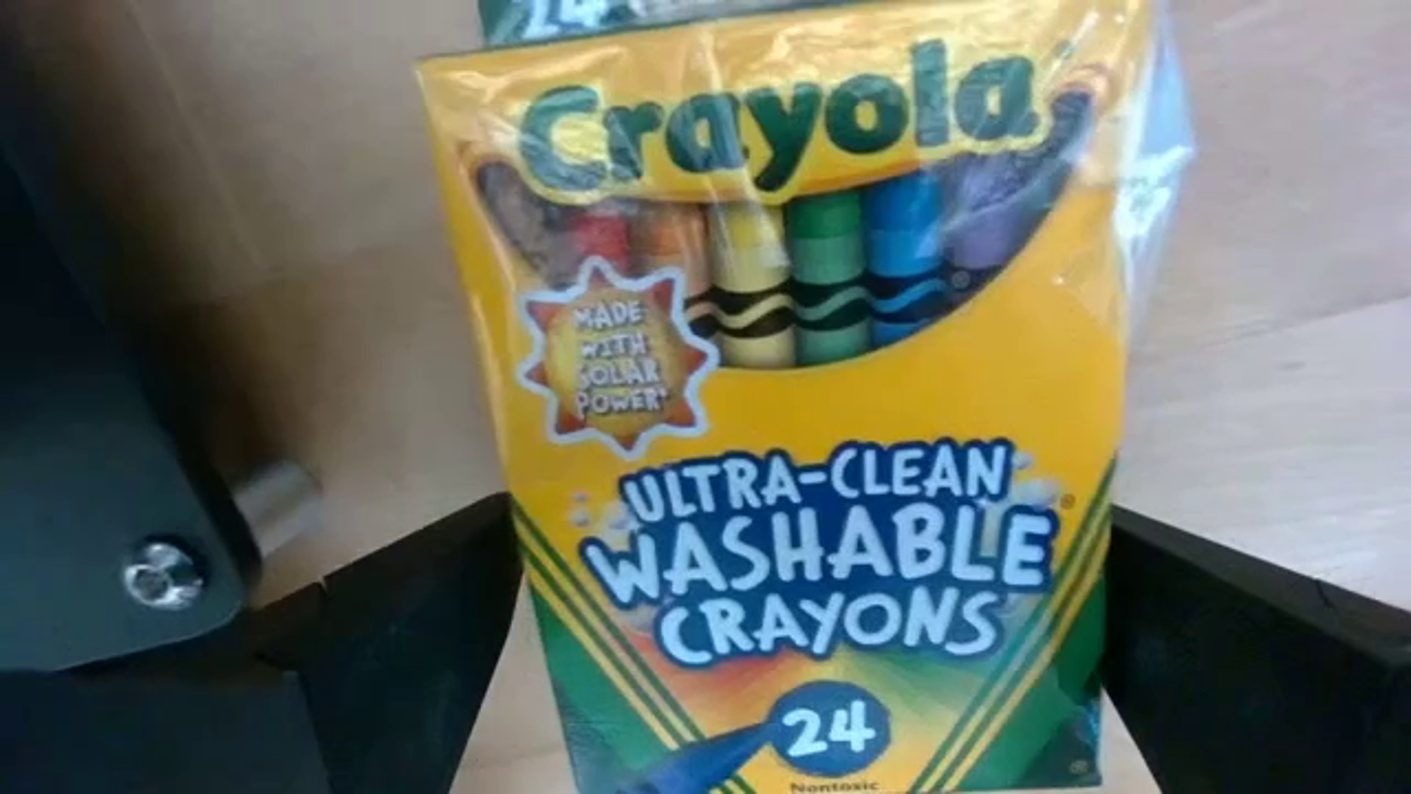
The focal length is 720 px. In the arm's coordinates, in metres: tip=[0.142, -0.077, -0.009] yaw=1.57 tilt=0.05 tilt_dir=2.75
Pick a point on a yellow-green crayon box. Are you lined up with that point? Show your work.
Yellow-green crayon box: at (810, 526)
Going straight down, the gripper lands at: (777, 529)
Gap right in the picture ≈ 0.000 m
Gap up in the picture ≈ 0.015 m
Picture right, in the arm's axes = (cos(yaw), sin(yaw)) = (cos(1.57), sin(1.57)) = (0.001, 1.000)
Picture up, in the arm's axes = (-sin(yaw), cos(yaw)) = (-1.000, 0.001)
Move = gap right * picture right + gap up * picture up = 0.000 * (0.001, 1.000) + 0.015 * (-1.000, 0.001) = (-0.015, 0.000) m
Target = tip + move = (0.142, -0.077) + (-0.015, 0.000) = (0.127, -0.077) m
Distance to move = sqrt((-0.015)^2 + 0.000^2) = 0.015 m
Lined up (within 0.02 m)? 0.015 < 0.02, so yes
